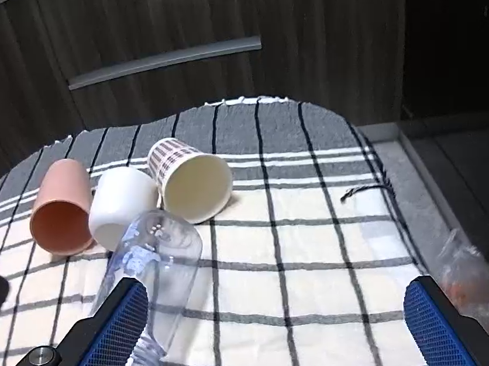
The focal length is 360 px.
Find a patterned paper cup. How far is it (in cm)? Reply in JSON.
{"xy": [193, 181], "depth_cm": 34.4}
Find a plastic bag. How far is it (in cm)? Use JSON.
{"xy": [463, 278], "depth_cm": 64.2}
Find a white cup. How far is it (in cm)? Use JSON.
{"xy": [125, 191], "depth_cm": 32.6}
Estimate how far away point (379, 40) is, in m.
0.954
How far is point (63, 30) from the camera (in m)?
0.830
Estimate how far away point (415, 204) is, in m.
0.943
